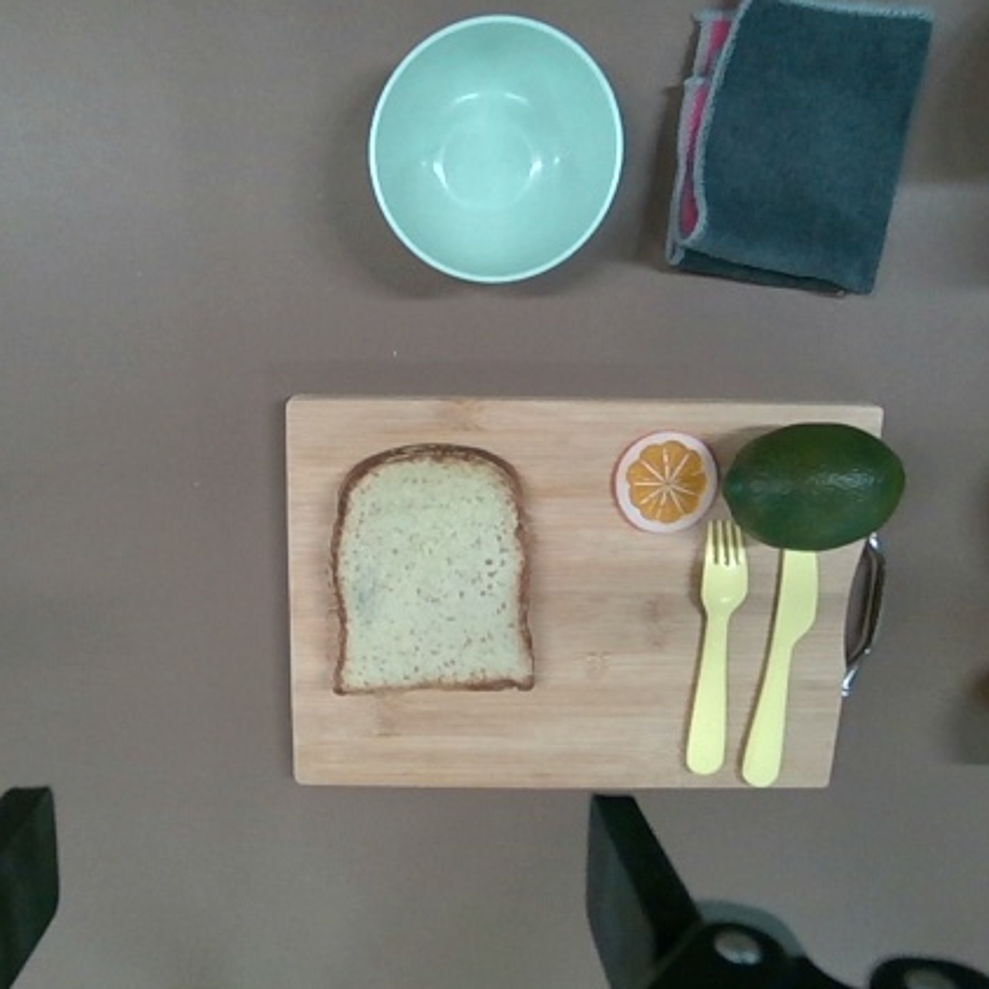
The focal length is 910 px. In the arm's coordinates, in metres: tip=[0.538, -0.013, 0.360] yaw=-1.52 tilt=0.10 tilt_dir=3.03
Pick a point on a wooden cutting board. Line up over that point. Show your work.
Wooden cutting board: at (615, 610)
Spot straight below the gripper: (375, 458)
Error right in the picture ≈ 0.138 m
Error up in the picture ≈ -0.092 m
Picture right, in the arm's axes = (cos(yaw), sin(yaw)) = (cos(-1.52), sin(-1.52)) = (0.051, -0.999)
Picture up, in the arm's axes = (-sin(yaw), cos(yaw)) = (0.999, 0.051)
Move = error right × picture right + error up × picture up = 0.138 × (0.051, -0.999) + (-0.092) × (0.999, 0.051) = (-0.085, -0.143) m
Target = tip + move = (0.538, -0.013) + (-0.085, -0.143) = (0.453, -0.156) m
Length of the move = √((-0.085)² + (-0.143)²) = 0.166 m
Lined up already (within 0.02 m)? 0.166 ≥ 0.02, so no
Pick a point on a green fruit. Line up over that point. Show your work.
Green fruit: at (814, 488)
Spot straight below the gripper: (375, 458)
Error right in the picture ≈ 0.219 m
Error up in the picture ≈ -0.006 m
Picture right, in the arm's axes = (cos(yaw), sin(yaw)) = (cos(-1.52), sin(-1.52)) = (0.051, -0.999)
Picture up, in the arm's axes = (-sin(yaw), cos(yaw)) = (0.999, 0.051)
Move = error right × picture right + error up × picture up = 0.219 × (0.051, -0.999) + (-0.006) × (0.999, 0.051) = (0.005, -0.219) m
Target = tip + move = (0.538, -0.013) + (0.005, -0.219) = (0.543, -0.232) m
Length of the move = √(0.005² + (-0.219)²) = 0.219 m
Lined up already (within 0.02 m)? 0.219 ≥ 0.02, so no
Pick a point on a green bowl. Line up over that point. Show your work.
Green bowl: at (495, 137)
Spot straight below the gripper: (375, 458)
Error right in the picture ≈ 0.065 m
Error up in the picture ≈ 0.168 m
Picture right, in the arm's axes = (cos(yaw), sin(yaw)) = (cos(-1.52), sin(-1.52)) = (0.051, -0.999)
Picture up, in the arm's axes = (-sin(yaw), cos(yaw)) = (0.999, 0.051)
Move = error right × picture right + error up × picture up = 0.065 × (0.051, -0.999) + 0.168 × (0.999, 0.051) = (0.171, -0.056) m
Target = tip + move = (0.538, -0.013) + (0.171, -0.056) = (0.709, -0.069) m
Length of the move = √(0.171² + (-0.056)²) = 0.180 m
Lined up already (within 0.02 m)? 0.180 ≥ 0.02, so no
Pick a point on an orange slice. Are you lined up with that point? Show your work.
Orange slice: at (669, 469)
Spot straight below the gripper: (375, 458)
Error right in the picture ≈ 0.163 m
Error up in the picture ≈ -0.007 m
Picture right, in the arm's axes = (cos(yaw), sin(yaw)) = (cos(-1.52), sin(-1.52)) = (0.051, -0.999)
Picture up, in the arm's axes = (-sin(yaw), cos(yaw)) = (0.999, 0.051)
Move = error right × picture right + error up × picture up = 0.163 × (0.051, -0.999) + (-0.007) × (0.999, 0.051) = (0.001, -0.163) m
Target = tip + move = (0.538, -0.013) + (0.001, -0.163) = (0.539, -0.176) m
Length of the move = √(0.001² + (-0.163)²) = 0.163 m
Lined up (within 0.02 m)? 0.163 ≥ 0.02, so no
